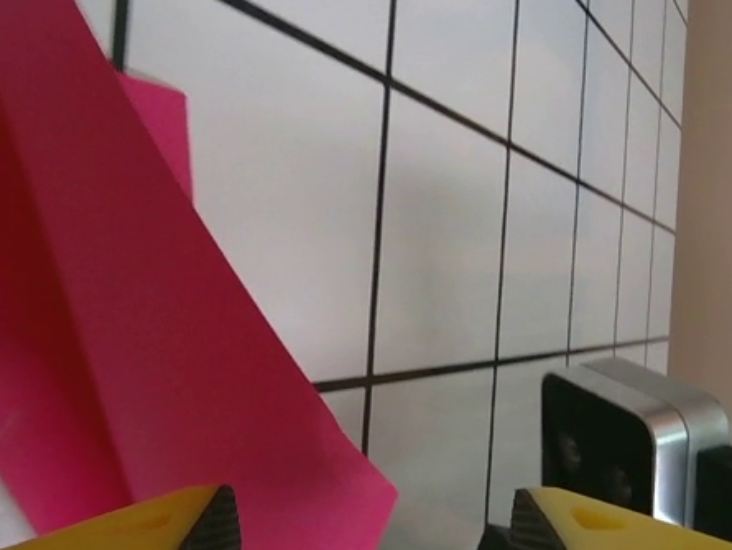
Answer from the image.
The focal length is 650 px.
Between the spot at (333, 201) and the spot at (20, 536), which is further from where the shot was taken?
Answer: the spot at (333, 201)
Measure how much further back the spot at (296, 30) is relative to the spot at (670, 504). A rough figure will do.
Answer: about 4 centimetres
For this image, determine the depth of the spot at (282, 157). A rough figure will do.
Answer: about 18 centimetres
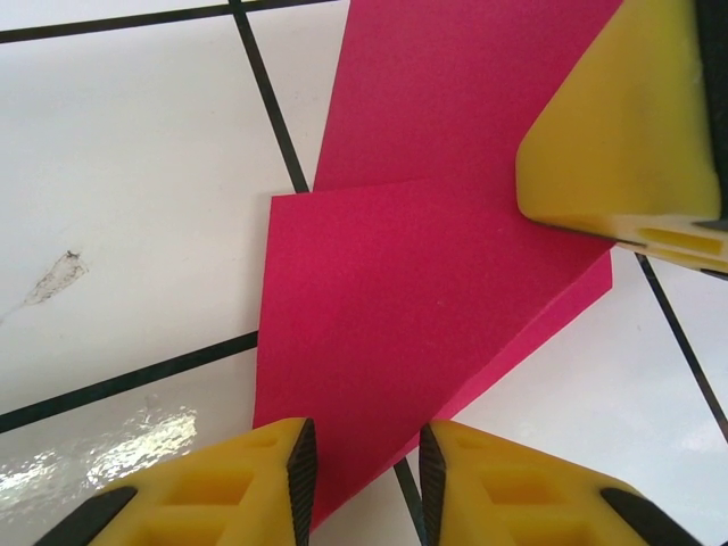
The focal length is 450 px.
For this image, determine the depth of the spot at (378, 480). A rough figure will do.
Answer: about 11 centimetres
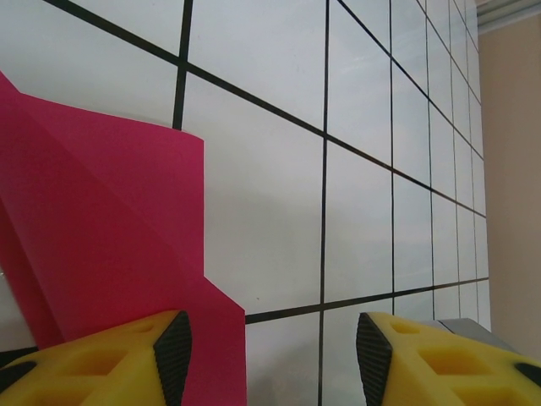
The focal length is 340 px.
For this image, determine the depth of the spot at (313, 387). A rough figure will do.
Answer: about 18 centimetres
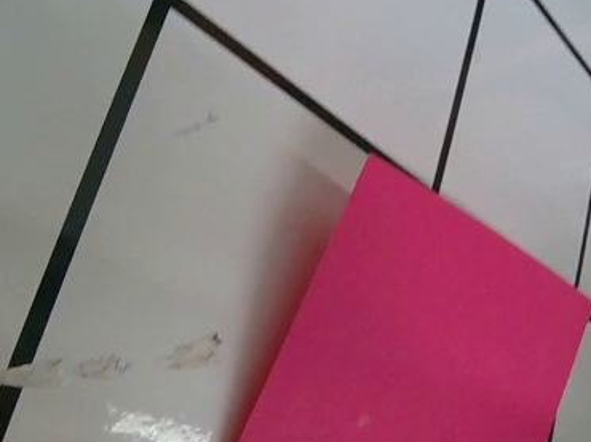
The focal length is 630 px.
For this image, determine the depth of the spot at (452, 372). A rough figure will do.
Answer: about 17 centimetres
